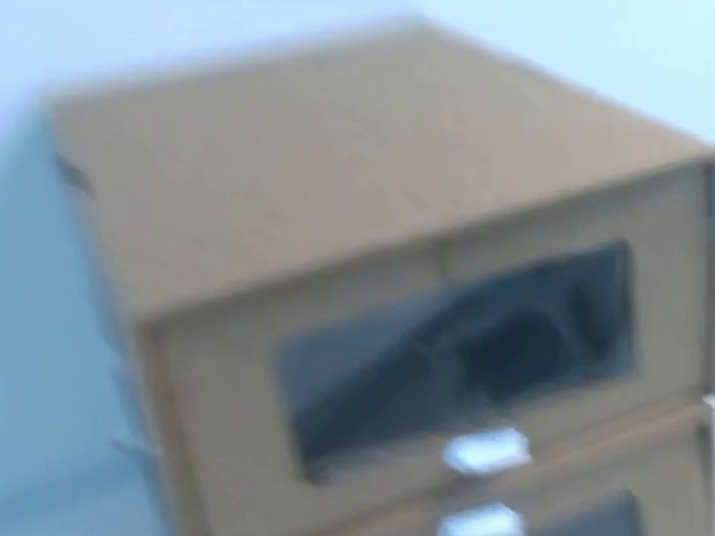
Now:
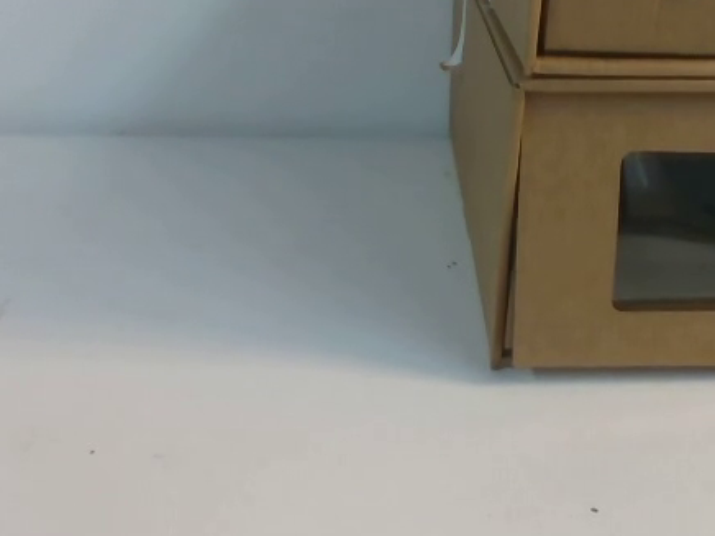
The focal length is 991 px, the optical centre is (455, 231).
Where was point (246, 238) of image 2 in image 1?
out of view
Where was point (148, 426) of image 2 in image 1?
out of view
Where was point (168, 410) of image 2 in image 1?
out of view
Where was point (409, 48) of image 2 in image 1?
[92, 388]
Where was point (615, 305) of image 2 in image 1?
out of view
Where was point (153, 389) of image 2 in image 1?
out of view
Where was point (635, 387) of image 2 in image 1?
out of view
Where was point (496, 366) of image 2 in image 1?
out of view
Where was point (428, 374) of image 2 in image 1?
out of view
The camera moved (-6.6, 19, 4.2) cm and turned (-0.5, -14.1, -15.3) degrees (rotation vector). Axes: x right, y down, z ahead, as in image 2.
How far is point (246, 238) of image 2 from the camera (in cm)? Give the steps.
Match in image 1: out of view, so can't triangulate
Depth by eye ≈ 58.9 cm
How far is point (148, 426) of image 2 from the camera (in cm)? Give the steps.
Match in image 1: out of view, so can't triangulate
Depth by eye ≈ 41.9 cm
